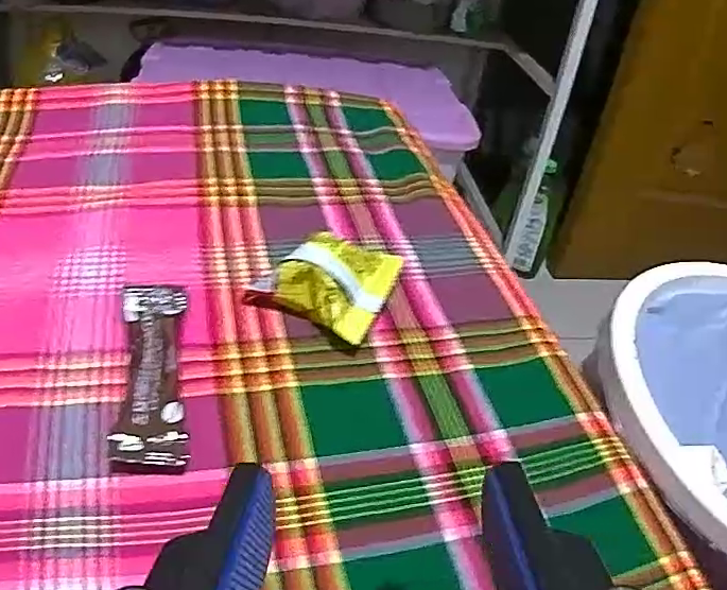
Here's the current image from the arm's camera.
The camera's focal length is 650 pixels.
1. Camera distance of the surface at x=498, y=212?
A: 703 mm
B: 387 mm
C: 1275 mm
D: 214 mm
C
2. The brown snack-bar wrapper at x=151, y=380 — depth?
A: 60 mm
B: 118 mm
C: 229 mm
C
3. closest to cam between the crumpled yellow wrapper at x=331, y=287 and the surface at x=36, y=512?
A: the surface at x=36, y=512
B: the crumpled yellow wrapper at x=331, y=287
A
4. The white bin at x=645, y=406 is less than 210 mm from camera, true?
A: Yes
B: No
B
